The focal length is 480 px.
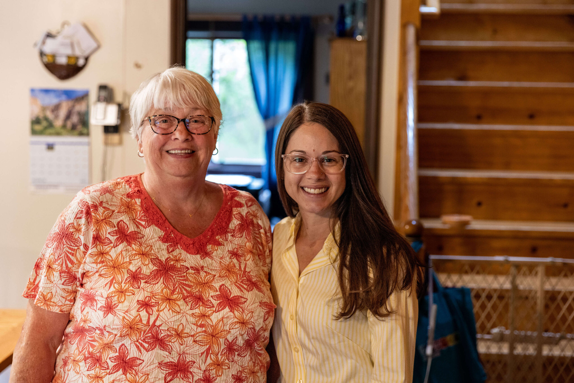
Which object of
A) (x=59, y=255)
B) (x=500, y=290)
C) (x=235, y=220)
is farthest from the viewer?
(x=500, y=290)

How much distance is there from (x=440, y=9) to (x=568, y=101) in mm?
1061

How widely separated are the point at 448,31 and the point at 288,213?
2.49 metres

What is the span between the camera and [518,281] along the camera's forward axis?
2340 mm

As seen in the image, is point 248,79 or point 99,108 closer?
point 99,108

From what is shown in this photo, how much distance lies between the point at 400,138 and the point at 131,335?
2091mm

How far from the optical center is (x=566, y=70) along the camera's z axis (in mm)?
3303

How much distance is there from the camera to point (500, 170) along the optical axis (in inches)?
123

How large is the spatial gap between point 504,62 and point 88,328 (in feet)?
10.5

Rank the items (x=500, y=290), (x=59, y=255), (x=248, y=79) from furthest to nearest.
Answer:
(x=248, y=79) → (x=500, y=290) → (x=59, y=255)

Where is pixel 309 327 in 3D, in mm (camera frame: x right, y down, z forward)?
(57, 348, 1225)

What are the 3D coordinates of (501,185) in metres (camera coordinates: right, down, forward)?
(1.29, -0.04, 2.89)

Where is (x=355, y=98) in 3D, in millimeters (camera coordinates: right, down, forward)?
(446, -604, 3104)

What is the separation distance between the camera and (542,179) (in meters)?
2.84

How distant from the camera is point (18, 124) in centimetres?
285

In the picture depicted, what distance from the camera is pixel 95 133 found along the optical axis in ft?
9.40

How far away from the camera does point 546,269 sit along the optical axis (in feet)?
8.60

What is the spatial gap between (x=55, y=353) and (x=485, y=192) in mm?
2485

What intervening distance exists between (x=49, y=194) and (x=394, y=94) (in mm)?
2162

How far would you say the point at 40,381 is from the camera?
1194mm

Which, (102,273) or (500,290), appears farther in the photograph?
(500,290)

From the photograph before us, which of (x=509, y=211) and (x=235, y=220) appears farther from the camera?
(x=509, y=211)

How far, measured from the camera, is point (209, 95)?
4.35ft
